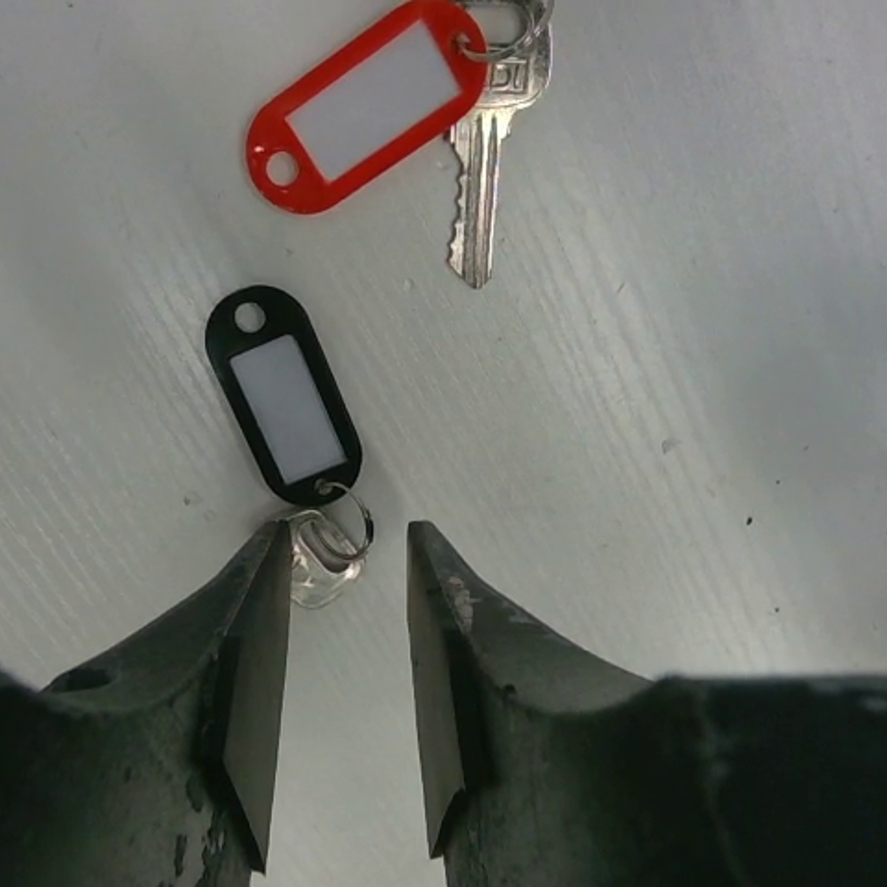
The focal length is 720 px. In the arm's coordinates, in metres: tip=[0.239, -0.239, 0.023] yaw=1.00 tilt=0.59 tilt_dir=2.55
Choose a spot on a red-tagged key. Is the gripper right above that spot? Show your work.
Red-tagged key: pixel (401, 82)
Spot straight below the gripper: (345, 514)
Error right in the picture ≈ 0.011 m
Error up in the picture ≈ 0.086 m
Picture right, in the arm's axes = (cos(yaw), sin(yaw)) = (cos(1.00), sin(1.00)) = (0.540, 0.841)
Picture up, in the arm's axes = (-sin(yaw), cos(yaw)) = (-0.841, 0.540)
Move = error right × picture right + error up × picture up = 0.011 × (0.540, 0.841) + 0.086 × (-0.841, 0.540) = (-0.066, 0.056) m
Target = tip + move = (0.239, -0.239) + (-0.066, 0.056) = (0.173, -0.183) m
Distance to move = √((-0.066)² + 0.056²) = 0.087 m
Lined up (within 0.02 m)? 0.087 ≥ 0.02, so no
